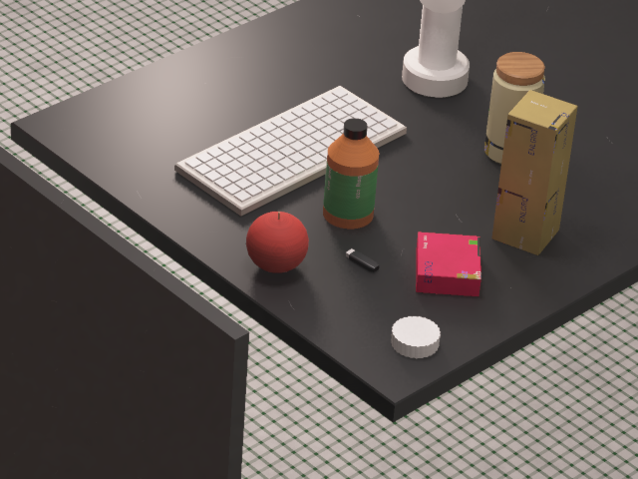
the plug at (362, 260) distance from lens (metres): 3.06
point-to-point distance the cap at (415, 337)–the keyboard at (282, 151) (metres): 0.41
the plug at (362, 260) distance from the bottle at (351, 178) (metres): 0.11
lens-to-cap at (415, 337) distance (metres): 2.93
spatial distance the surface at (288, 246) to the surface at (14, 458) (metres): 0.43
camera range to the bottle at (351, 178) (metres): 3.08
